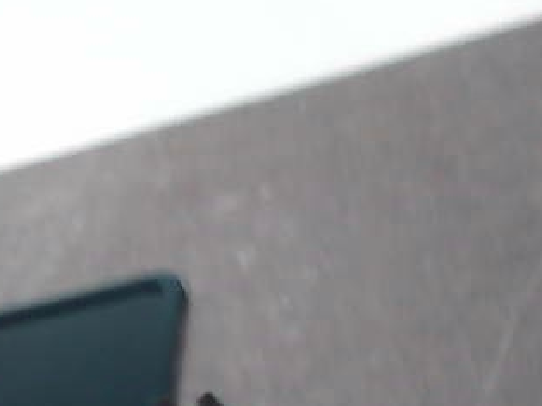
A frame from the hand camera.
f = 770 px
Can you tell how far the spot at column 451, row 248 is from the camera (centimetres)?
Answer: 44.9 cm
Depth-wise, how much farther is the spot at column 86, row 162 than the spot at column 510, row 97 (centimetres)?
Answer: 11.5 cm
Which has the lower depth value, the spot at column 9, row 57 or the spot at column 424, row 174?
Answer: the spot at column 424, row 174
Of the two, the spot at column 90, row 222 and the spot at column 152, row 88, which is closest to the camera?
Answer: the spot at column 90, row 222
